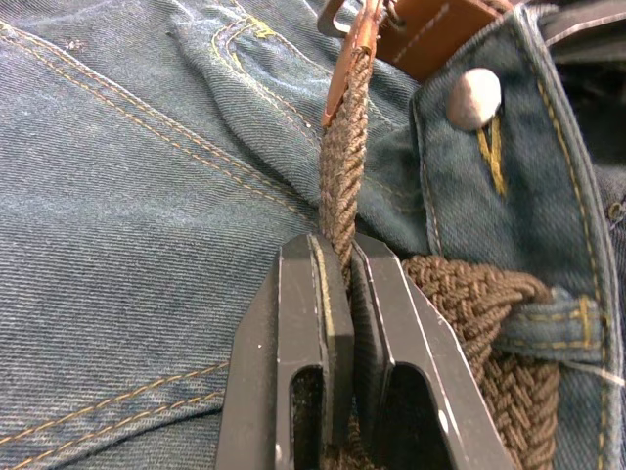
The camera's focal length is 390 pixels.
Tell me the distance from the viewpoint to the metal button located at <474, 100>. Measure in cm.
10.6

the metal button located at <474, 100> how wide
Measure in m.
0.014

